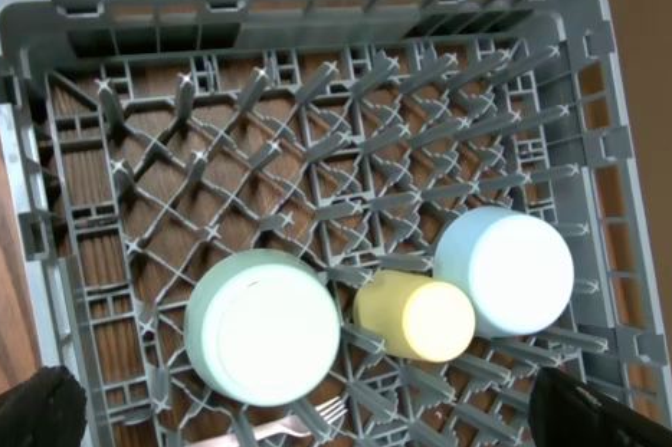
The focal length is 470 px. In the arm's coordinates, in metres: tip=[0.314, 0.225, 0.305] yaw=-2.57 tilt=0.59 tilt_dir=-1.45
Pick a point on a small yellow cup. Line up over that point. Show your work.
Small yellow cup: at (413, 309)
Spot straight below the gripper: (209, 297)
Offset right in the image ≈ 0.141 m
Offset up in the image ≈ -0.009 m
Image right, in the arm's axes = (cos(yaw), sin(yaw)) = (cos(-2.57), sin(-2.57)) = (-0.841, -0.541)
Image up, in the arm's axes = (-sin(yaw), cos(yaw)) = (0.541, -0.841)
Move = offset right · image right + offset up · image up = 0.141 · (-0.841, -0.541) + (-0.009) · (0.541, -0.841) = (-0.123, -0.069) m
Goal = tip + move = (0.314, 0.225) + (-0.123, -0.069) = (0.191, 0.156) m
Distance to move = √((-0.123)² + (-0.069)²) = 0.141 m
Lined up already (within 0.02 m)? 0.141 ≥ 0.02, so no
